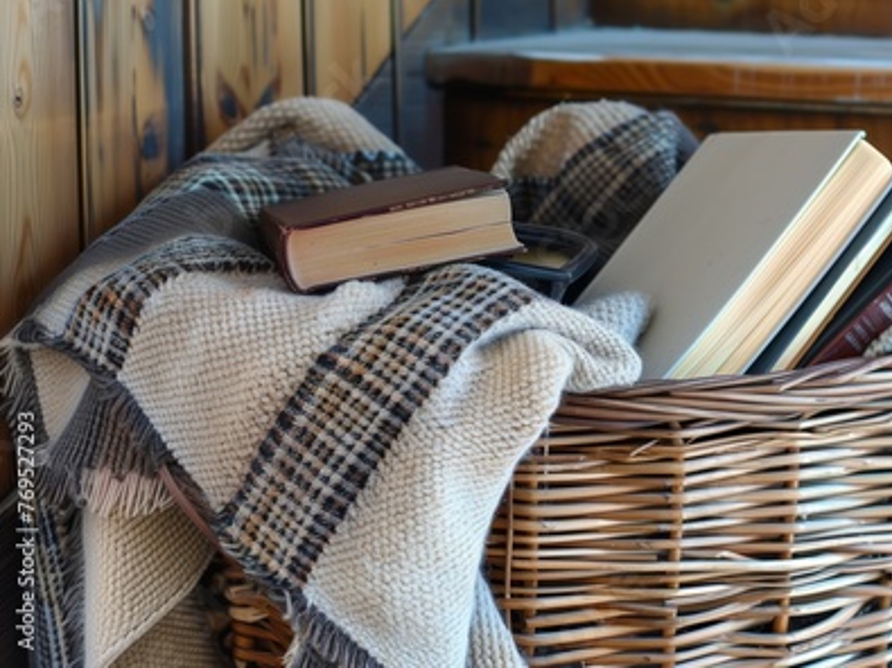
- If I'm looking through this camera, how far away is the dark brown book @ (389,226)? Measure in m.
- Around 1.663 meters.
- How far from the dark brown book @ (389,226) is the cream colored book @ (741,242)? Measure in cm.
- Just about 25.0 centimeters.
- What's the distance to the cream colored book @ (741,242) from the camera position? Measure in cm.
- The cream colored book @ (741,242) sits about 171.8 centimeters away.
